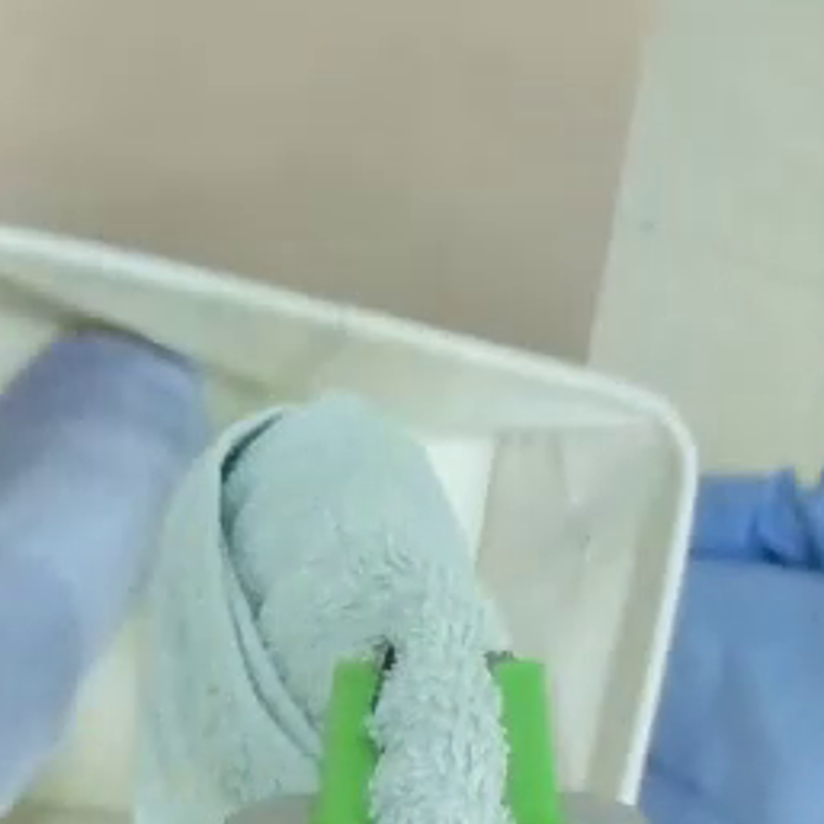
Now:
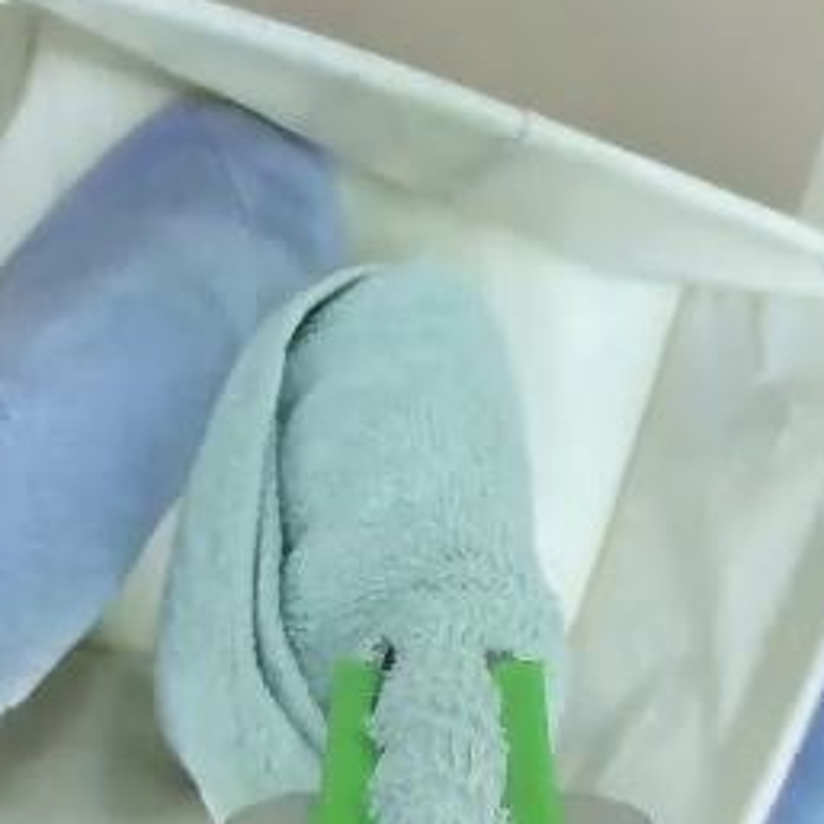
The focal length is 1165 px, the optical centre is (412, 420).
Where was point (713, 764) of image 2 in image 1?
out of view
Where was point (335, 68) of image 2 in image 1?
[199, 292]
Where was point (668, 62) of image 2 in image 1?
[462, 259]
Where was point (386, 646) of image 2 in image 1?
moved
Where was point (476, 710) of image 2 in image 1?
moved
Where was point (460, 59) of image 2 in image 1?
[290, 277]
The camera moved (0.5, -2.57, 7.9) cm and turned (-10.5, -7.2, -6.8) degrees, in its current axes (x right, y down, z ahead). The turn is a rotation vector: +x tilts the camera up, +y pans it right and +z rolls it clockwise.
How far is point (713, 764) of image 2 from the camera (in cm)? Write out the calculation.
Match in image 1: out of view, so can't triangulate
Estimated depth: about 36.0 cm
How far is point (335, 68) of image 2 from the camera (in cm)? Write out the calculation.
Match in image 1: (199, 292)
Lens distortion: too large to triangulate
Estimated depth: about 24.8 cm
